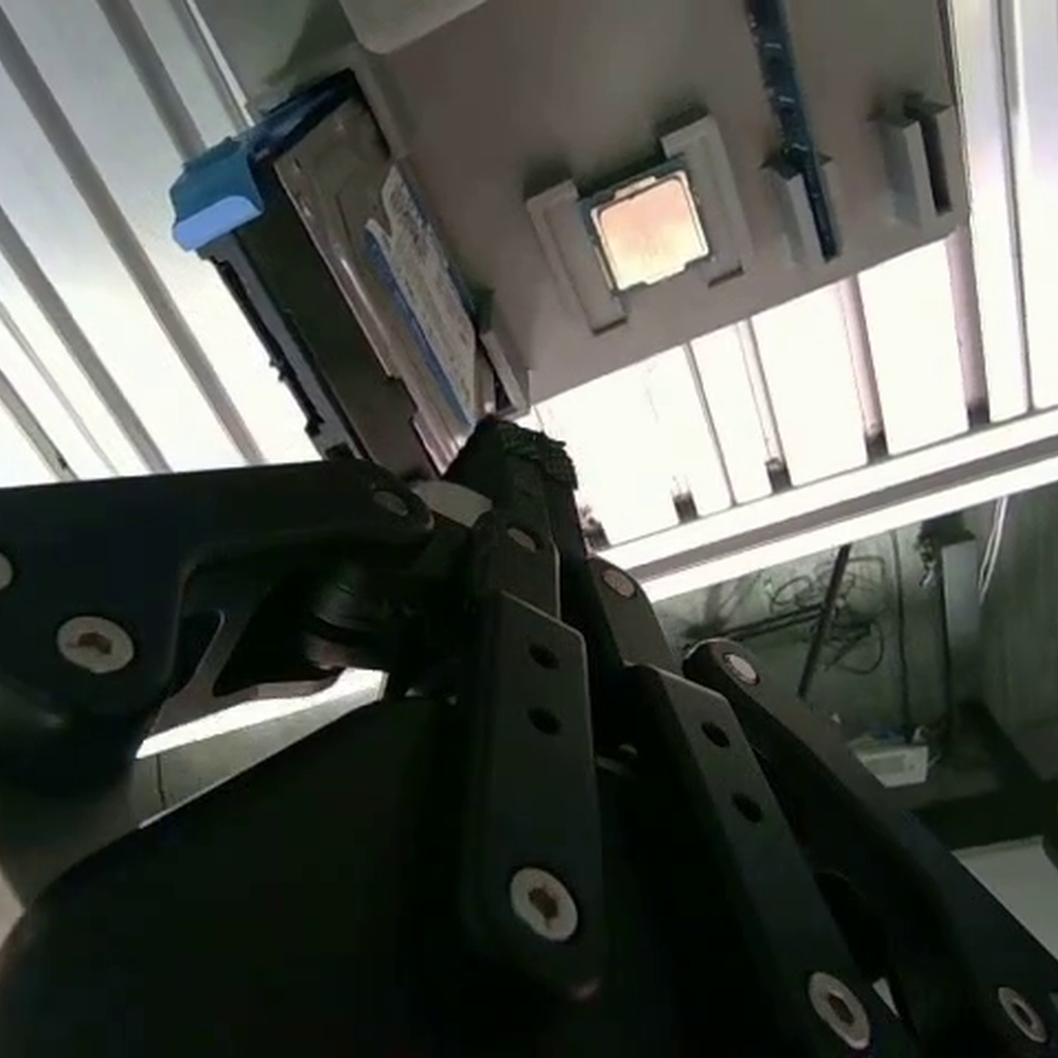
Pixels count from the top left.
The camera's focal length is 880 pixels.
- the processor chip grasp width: 3.4 centimetres.
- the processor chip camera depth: 29.2 centimetres.
